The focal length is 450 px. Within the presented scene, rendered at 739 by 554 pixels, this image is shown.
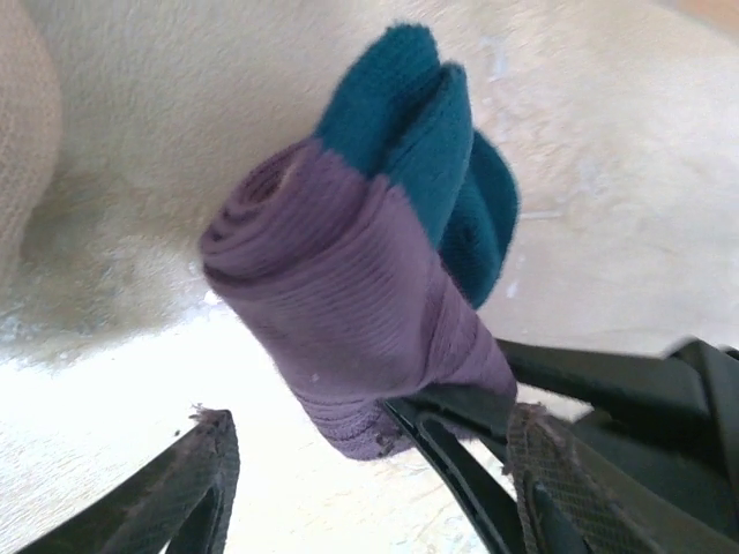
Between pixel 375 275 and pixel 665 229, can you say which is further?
pixel 665 229

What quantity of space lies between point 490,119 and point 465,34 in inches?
1.14

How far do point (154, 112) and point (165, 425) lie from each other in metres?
0.085

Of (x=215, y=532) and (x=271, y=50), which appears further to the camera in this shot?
(x=271, y=50)

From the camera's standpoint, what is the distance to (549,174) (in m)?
0.179

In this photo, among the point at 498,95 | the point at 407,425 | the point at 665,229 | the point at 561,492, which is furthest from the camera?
the point at 665,229

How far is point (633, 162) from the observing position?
0.204m

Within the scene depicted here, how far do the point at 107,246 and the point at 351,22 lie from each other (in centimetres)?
8.7

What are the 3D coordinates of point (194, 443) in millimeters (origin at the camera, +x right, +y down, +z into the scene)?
(-29, 29, 77)

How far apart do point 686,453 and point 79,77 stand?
16.3cm

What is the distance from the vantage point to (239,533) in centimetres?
15.3

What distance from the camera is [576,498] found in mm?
68

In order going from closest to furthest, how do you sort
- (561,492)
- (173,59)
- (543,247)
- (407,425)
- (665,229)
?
(561,492) → (173,59) → (407,425) → (543,247) → (665,229)

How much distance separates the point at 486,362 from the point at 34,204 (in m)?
0.112

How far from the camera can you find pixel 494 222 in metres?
0.142

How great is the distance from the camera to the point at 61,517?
0.121m

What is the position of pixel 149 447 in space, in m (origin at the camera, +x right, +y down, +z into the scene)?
(-0.062, 0.050, 0.128)

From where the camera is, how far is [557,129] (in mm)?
174

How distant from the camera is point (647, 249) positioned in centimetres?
23.2

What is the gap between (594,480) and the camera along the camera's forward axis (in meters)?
0.064

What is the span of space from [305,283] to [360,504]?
0.132m

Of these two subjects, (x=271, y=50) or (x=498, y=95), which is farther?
(x=498, y=95)

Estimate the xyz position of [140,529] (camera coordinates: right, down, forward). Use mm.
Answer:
(-30, 34, 59)
